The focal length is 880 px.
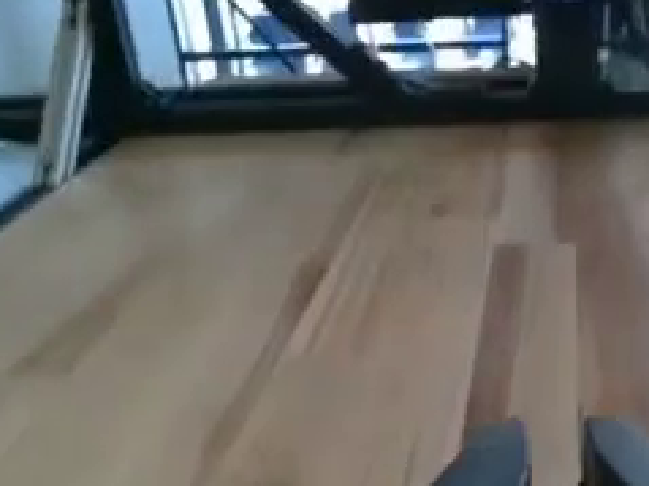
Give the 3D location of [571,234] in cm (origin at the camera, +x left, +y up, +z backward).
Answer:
(-13.8, 0.5, -47.8)

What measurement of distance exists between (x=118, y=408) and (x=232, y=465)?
0.072 m

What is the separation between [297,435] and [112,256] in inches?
8.91

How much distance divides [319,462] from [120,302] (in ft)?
0.614

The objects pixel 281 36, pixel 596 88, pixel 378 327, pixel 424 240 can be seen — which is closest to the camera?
pixel 378 327

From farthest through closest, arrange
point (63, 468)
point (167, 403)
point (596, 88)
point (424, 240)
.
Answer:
point (596, 88) > point (424, 240) > point (167, 403) > point (63, 468)

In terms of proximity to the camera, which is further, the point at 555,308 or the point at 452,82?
the point at 452,82

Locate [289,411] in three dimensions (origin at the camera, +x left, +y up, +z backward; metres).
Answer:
(0.013, -0.069, -0.363)

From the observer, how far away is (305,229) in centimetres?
53.5

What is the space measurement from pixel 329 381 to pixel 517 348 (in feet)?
0.272

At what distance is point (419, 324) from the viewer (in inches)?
16.27

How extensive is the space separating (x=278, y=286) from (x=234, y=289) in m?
0.023

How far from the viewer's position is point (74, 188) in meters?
0.656

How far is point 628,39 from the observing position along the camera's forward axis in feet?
2.158

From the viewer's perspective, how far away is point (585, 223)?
49.0cm

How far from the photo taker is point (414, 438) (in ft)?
1.091

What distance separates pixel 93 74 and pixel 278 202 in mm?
232

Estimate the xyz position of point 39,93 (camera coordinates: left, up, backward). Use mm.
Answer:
(239, 127, -824)

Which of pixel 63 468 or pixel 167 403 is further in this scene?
pixel 167 403

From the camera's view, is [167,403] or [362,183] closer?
[167,403]

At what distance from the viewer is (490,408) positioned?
1.124ft

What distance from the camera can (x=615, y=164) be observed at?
0.570 m

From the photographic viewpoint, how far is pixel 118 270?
516 mm
